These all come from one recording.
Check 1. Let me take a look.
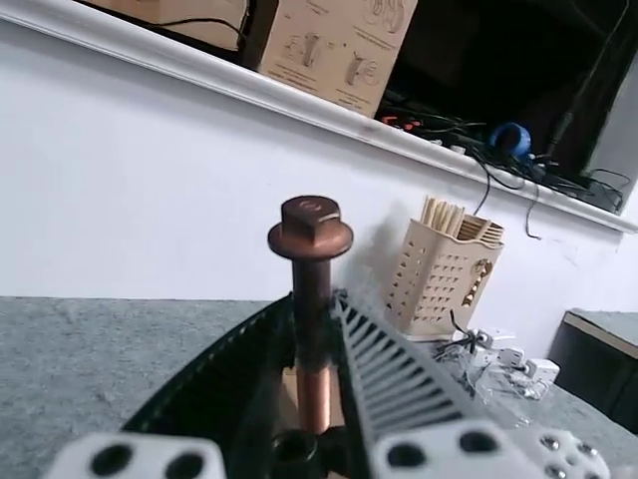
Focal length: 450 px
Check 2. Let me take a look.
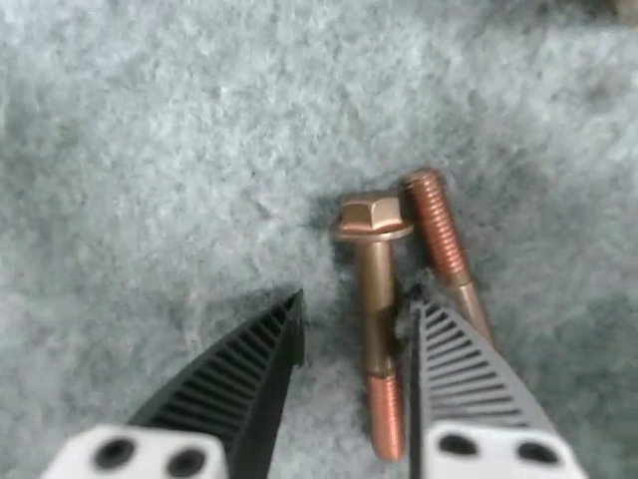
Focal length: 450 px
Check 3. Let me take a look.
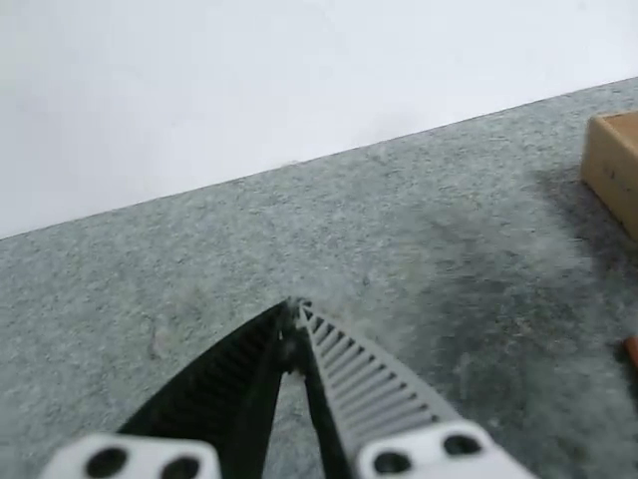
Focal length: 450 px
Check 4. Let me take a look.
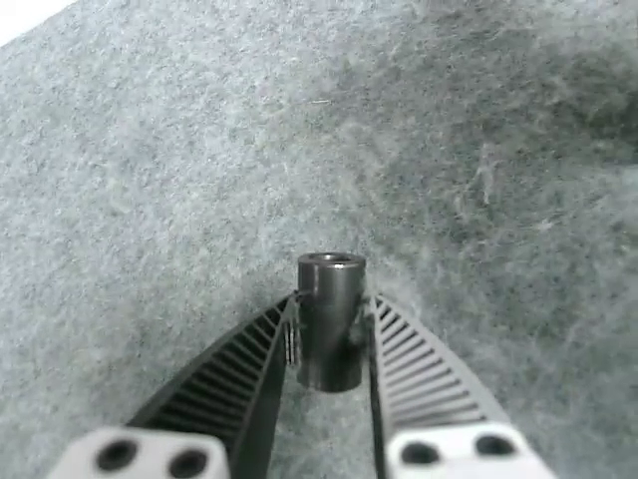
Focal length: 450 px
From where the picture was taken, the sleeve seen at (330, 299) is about 0.125 metres away.
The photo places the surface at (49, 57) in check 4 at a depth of 0.334 metres.
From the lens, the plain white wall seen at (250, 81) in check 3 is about 0.418 metres away.
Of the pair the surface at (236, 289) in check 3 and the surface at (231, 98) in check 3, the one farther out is the surface at (231, 98) in check 3.
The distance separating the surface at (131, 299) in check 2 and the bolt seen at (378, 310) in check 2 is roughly 0.072 metres.
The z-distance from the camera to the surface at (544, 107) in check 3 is 0.456 metres.
